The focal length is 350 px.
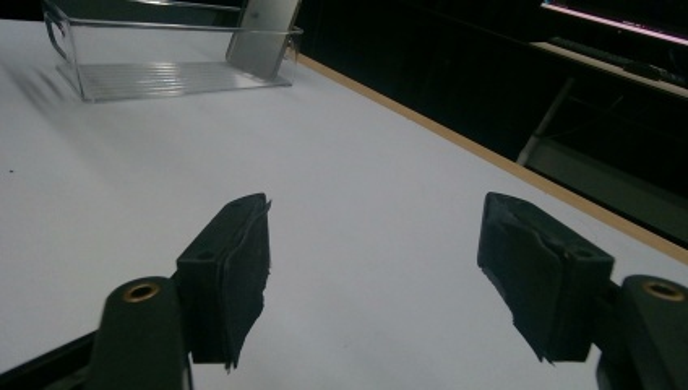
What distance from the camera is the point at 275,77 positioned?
0.47 metres

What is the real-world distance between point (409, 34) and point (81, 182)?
1.48 meters

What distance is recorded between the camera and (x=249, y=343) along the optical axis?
0.581 ft

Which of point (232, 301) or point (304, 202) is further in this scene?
point (304, 202)

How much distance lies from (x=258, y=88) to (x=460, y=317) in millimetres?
365

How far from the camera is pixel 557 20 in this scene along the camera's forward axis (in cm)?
145.9

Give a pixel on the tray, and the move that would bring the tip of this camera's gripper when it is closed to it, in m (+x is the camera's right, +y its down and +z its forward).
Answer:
(166, 77), offset (-0.198, -0.132, 0.263)

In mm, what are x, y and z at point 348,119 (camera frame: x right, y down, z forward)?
(6, -94, 441)

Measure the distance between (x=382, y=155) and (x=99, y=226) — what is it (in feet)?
0.86

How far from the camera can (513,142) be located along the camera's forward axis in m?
1.66

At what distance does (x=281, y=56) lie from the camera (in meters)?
0.46

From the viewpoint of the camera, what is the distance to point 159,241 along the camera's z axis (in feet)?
0.71

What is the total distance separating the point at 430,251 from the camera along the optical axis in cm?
27.0

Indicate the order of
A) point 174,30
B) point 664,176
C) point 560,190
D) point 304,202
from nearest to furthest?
point 304,202
point 174,30
point 560,190
point 664,176

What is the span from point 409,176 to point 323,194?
0.344ft

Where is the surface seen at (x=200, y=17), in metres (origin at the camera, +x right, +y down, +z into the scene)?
(-0.190, -0.236, 0.466)

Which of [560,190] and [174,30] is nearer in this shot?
[174,30]

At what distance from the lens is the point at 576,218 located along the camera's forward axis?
368 millimetres

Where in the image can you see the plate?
[265, 38]
